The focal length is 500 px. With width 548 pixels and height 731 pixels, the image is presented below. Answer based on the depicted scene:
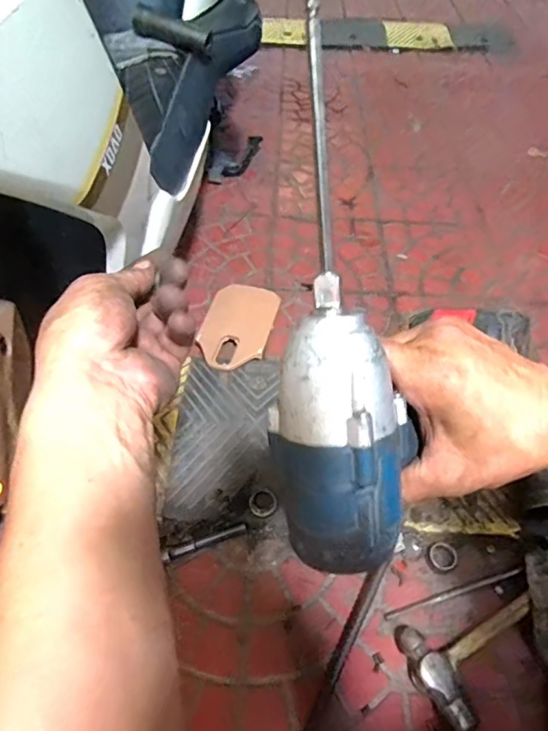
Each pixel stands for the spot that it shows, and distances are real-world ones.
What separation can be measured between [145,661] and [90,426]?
4.34 inches

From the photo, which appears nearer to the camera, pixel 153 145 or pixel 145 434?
pixel 145 434

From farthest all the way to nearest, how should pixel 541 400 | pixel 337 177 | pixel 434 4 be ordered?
pixel 434 4 > pixel 337 177 > pixel 541 400

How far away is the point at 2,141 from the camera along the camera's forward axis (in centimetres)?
33.2

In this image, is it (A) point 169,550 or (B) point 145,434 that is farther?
(A) point 169,550

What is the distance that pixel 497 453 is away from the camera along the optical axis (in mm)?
270

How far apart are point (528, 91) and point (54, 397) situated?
194.0 centimetres

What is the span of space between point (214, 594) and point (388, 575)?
0.747 feet

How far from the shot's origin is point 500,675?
1.911 feet

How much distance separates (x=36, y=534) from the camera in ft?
0.703

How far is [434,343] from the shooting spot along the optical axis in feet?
0.901

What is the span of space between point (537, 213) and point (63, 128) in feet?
3.932

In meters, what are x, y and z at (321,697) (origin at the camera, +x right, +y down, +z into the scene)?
(0.054, 0.379, 0.569)

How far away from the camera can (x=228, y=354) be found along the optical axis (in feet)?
2.900

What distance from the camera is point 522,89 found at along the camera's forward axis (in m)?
1.670

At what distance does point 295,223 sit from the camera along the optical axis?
3.823ft

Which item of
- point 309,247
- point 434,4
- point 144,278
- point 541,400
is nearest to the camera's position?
point 541,400

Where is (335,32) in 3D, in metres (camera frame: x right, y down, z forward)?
(0.236, -1.279, 1.918)

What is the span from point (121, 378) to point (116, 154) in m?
0.279

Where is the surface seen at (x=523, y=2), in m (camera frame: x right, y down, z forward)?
(1.120, -1.626, 2.238)

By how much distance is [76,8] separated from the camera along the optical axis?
14.32 inches

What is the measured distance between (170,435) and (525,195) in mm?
1085

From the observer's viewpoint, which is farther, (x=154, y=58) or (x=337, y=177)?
(x=337, y=177)
